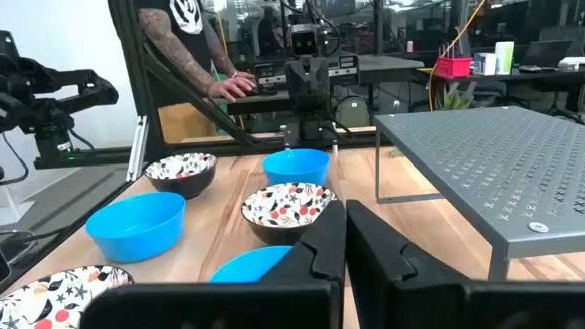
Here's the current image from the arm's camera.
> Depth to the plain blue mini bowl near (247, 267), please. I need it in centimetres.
32.0 centimetres.
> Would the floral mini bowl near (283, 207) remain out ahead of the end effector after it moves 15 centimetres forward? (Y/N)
Y.
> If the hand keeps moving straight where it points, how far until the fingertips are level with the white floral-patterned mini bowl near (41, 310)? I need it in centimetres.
12.1 centimetres.
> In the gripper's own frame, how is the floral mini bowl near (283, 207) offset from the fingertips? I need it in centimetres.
Left by 5.6 centimetres, then down by 17.0 centimetres, then forward by 31.0 centimetres.
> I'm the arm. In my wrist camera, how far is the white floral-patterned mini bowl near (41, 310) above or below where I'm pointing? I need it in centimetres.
Down by 16.8 centimetres.
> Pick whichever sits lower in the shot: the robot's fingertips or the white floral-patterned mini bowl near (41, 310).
The white floral-patterned mini bowl near (41, 310).
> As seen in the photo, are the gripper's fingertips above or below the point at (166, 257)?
Above.
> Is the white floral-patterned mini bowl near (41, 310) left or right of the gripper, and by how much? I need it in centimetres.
Left by 25.2 centimetres.
